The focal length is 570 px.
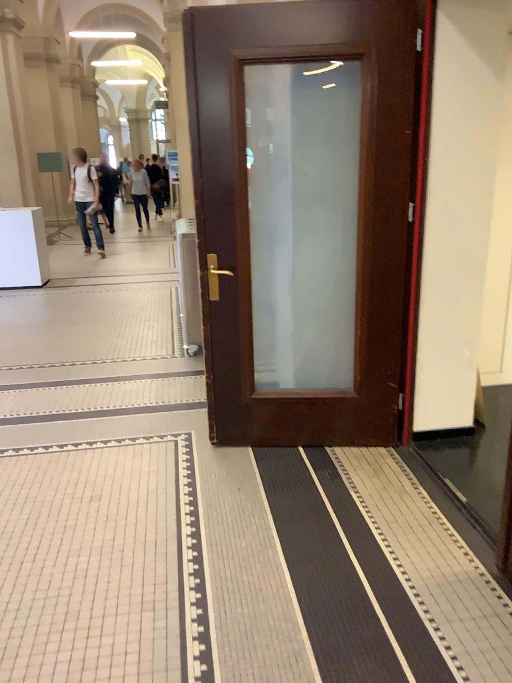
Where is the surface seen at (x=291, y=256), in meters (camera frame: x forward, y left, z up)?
(3.07, -0.18, 0.45)

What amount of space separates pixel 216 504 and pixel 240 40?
6.93 ft

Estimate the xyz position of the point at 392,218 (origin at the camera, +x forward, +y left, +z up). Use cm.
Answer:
(274, -65, 58)

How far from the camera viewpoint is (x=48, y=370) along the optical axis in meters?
4.39

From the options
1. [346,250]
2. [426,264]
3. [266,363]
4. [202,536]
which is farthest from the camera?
[266,363]

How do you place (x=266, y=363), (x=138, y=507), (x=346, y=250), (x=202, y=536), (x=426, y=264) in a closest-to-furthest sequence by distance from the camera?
(x=202, y=536)
(x=138, y=507)
(x=426, y=264)
(x=346, y=250)
(x=266, y=363)

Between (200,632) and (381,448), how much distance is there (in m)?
1.51

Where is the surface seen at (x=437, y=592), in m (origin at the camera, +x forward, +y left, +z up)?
(2.07, -0.66, -0.92)

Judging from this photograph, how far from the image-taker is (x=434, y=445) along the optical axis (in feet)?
10.1

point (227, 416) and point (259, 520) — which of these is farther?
point (227, 416)

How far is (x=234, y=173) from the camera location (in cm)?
271

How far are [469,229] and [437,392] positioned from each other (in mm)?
864

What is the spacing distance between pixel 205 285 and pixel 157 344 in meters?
2.14

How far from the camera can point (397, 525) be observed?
244cm

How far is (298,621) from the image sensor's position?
195 centimetres

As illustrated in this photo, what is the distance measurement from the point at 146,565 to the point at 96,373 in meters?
2.30

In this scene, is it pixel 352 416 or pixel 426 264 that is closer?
pixel 426 264

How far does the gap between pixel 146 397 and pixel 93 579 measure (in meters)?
1.78

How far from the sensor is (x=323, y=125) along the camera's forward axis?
2816 mm

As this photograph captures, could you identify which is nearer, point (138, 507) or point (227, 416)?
point (138, 507)

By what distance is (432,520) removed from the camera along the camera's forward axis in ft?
8.09

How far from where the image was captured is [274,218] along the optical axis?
348cm

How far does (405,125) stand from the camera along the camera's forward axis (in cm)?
261
